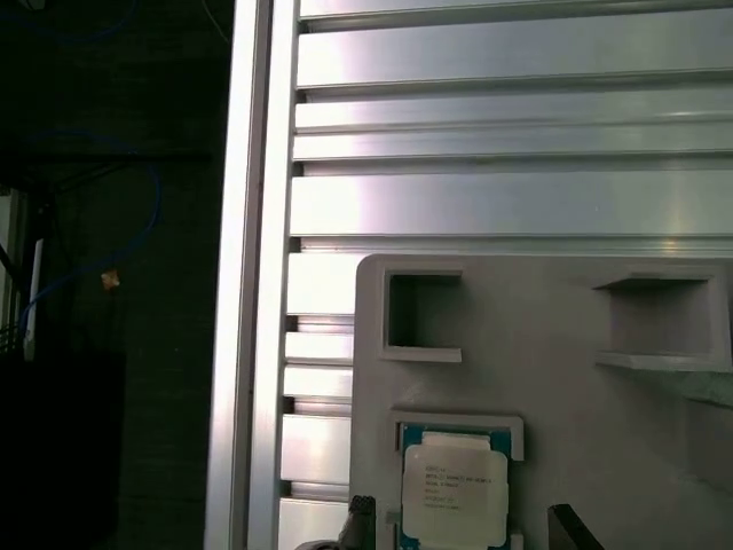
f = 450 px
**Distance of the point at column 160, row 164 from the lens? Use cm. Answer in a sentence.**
The distance between the lens and the point at column 160, row 164 is 107.3 cm.

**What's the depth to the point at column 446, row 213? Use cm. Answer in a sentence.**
The depth of the point at column 446, row 213 is 21.8 cm.

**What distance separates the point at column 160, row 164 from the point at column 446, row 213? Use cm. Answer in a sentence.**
The real-world distance between the point at column 160, row 164 and the point at column 446, row 213 is approximately 103.5 cm.

